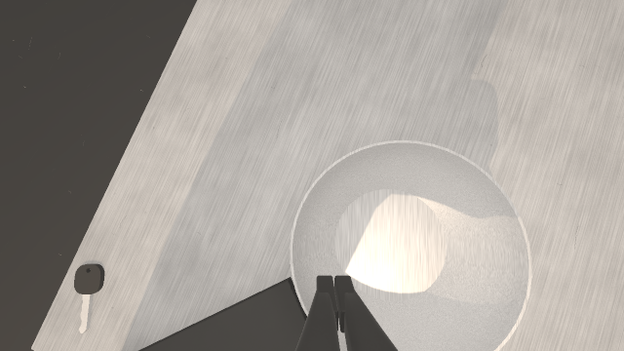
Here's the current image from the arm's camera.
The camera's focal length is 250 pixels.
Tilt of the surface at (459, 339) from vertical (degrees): 23
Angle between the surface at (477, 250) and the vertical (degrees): 37
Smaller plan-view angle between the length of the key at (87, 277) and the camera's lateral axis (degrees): 90
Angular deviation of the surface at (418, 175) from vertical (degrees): 38
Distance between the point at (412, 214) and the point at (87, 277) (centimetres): 26.4
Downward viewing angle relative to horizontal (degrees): 80
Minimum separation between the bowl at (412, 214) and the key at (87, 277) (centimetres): 16.9
